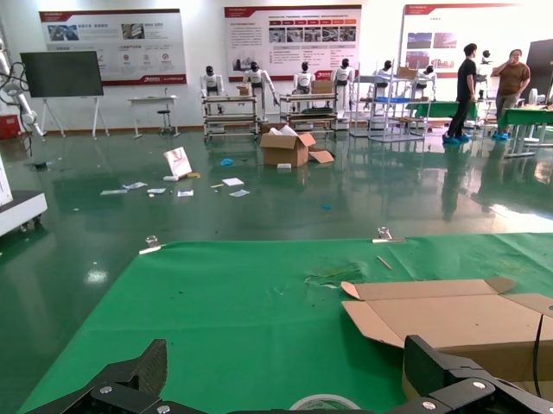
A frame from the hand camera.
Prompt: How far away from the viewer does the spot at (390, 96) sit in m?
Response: approximately 5.24 metres

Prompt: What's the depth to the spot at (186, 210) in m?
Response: approximately 3.03 metres

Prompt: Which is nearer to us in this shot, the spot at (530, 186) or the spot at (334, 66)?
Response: the spot at (530, 186)

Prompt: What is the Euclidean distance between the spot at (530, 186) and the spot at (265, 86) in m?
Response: approximately 3.84 metres

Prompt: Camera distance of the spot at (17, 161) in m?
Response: approximately 4.55 metres

